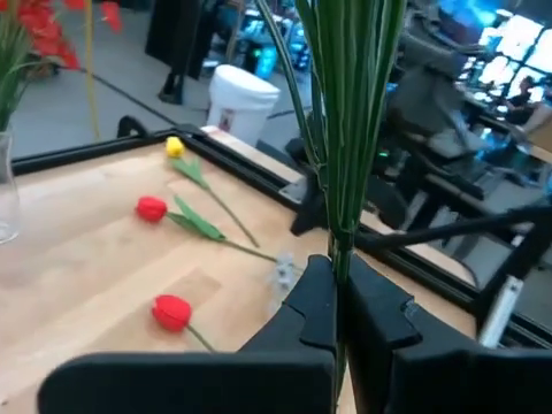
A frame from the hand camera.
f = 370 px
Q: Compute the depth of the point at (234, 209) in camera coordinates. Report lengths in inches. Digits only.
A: 27.9
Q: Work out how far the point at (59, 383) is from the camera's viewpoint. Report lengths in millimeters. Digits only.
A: 37
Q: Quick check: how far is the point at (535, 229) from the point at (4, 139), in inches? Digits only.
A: 28.9
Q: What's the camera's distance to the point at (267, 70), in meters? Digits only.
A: 4.793
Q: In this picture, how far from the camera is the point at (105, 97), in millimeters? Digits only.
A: 3058
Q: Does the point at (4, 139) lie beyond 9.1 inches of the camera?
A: yep
